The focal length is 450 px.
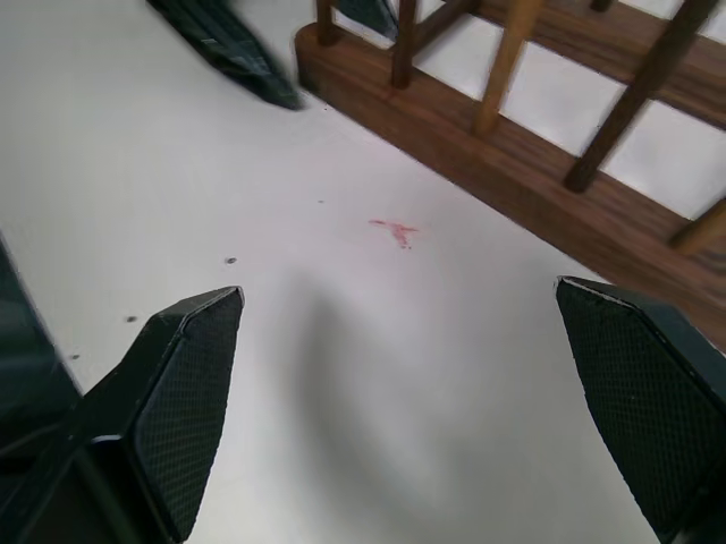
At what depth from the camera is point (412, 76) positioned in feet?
0.590

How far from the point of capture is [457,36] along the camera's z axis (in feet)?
0.697

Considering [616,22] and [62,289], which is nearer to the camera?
[62,289]

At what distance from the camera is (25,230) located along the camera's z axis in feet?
0.523

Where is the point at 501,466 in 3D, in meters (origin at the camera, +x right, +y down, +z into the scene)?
(0.040, 0.053, 0.121)

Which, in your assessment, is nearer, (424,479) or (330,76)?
(424,479)

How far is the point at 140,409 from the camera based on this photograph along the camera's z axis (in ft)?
0.189

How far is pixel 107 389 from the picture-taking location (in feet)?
0.199

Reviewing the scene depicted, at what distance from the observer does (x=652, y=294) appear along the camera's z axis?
0.147 m

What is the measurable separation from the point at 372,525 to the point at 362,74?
15.9 centimetres

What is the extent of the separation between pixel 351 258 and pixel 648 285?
0.099m

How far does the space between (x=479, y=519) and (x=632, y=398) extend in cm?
6.2

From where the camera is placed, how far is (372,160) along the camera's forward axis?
179mm

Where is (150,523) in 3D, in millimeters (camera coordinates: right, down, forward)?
(-29, 35, 61)

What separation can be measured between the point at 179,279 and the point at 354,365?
6.5 centimetres

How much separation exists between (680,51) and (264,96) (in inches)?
5.82

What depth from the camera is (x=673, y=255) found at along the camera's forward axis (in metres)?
0.143

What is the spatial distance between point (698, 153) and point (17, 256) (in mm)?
259

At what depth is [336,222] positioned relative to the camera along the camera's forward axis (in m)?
0.163

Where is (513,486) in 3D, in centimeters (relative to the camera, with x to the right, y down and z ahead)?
(4.1, 5.7, 11.8)

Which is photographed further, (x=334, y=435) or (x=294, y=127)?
(x=294, y=127)
